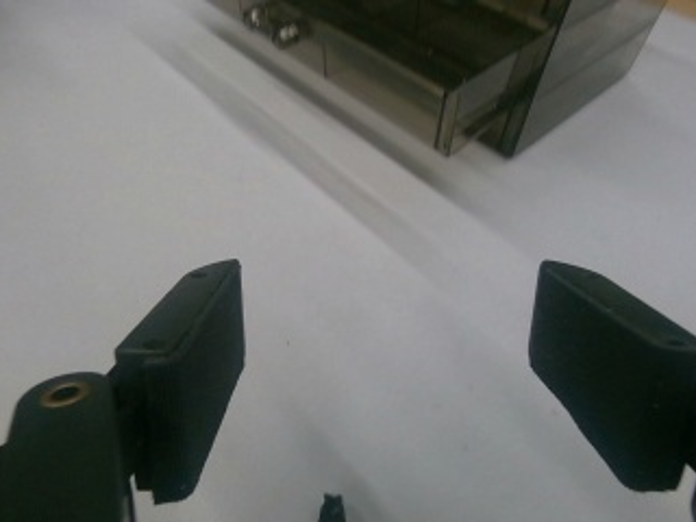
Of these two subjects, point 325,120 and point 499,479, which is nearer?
point 499,479

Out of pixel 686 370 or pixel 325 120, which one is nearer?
pixel 686 370

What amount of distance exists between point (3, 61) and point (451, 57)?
279mm

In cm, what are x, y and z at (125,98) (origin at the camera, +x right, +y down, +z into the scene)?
(-13.2, -9.6, 27.5)

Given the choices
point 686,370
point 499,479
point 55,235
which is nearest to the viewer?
point 686,370

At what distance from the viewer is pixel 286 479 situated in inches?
6.00

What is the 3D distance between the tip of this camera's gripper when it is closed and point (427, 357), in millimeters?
79

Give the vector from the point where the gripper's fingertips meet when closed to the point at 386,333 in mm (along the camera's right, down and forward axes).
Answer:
(9, 20, 74)

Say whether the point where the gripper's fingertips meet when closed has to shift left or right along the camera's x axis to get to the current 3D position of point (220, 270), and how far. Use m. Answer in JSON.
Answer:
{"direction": "left", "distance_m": 0.031}

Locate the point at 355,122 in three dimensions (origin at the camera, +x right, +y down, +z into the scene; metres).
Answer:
(0.004, -0.079, 0.269)

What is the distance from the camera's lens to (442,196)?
235mm

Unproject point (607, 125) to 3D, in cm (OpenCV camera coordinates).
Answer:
(15.1, -7.9, 27.7)

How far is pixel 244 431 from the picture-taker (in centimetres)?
16.1

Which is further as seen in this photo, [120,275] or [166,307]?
[120,275]

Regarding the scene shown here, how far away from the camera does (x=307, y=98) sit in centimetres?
28.2

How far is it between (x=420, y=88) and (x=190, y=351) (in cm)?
15.3

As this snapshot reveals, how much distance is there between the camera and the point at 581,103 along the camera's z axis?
278mm

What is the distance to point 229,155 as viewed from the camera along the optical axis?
0.25 m

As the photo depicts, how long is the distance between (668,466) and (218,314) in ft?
0.25

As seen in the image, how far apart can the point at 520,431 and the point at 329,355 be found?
0.239 ft

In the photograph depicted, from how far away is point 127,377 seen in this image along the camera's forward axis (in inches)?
2.55

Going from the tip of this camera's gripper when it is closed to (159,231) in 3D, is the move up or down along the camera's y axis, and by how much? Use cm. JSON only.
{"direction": "up", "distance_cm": 2.2}

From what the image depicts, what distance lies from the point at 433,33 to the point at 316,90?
0.08m

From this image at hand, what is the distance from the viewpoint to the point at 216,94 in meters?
0.28

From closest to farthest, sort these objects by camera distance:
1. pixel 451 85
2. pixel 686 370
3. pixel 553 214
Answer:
1. pixel 686 370
2. pixel 451 85
3. pixel 553 214

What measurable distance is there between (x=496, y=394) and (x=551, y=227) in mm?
93

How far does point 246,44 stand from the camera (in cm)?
31.8
